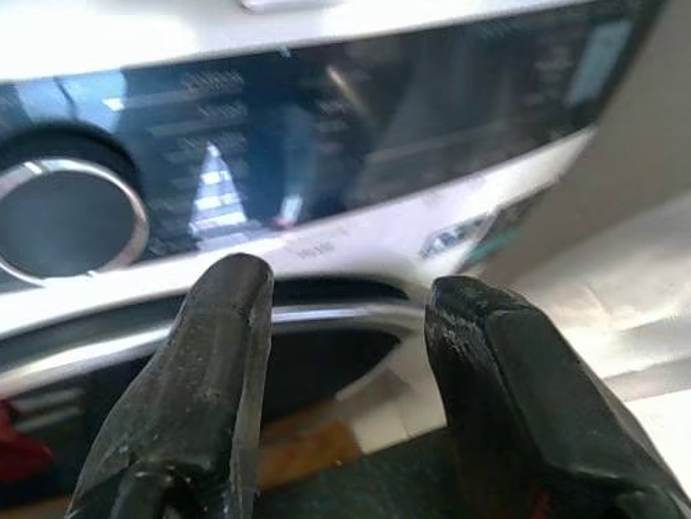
depth of the round dial at [61, 216] (inches) ... 6.3
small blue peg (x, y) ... small blue peg not found
the spot at pixel [629, 287] depth value (inches) ... 14.3
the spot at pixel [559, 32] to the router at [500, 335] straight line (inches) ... not visible
